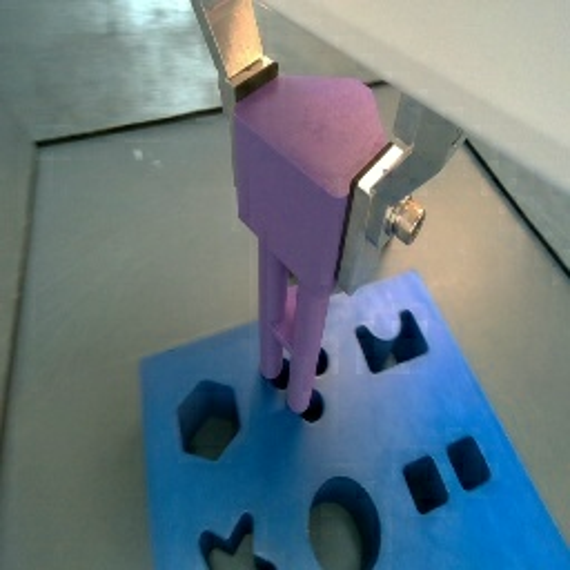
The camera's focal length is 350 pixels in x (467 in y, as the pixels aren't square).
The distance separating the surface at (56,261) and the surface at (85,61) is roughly 21.5cm.
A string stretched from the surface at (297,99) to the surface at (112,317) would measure 24.9cm.
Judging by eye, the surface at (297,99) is 14.5cm from the camera.
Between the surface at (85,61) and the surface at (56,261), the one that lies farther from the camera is the surface at (85,61).
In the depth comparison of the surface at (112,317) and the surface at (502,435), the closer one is the surface at (502,435).
